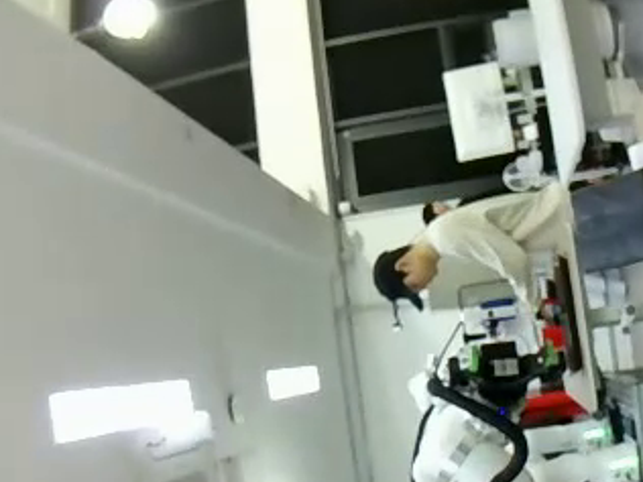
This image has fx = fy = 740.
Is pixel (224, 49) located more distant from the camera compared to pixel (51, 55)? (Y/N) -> Y.
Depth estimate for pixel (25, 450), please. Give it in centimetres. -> Approximately 208 cm.
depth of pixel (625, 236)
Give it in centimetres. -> Approximately 61 cm.
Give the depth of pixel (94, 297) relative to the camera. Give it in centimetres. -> Approximately 265 cm.
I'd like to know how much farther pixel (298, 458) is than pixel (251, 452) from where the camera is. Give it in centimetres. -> Approximately 62 cm.
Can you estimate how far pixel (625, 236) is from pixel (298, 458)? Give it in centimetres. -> Approximately 390 cm.
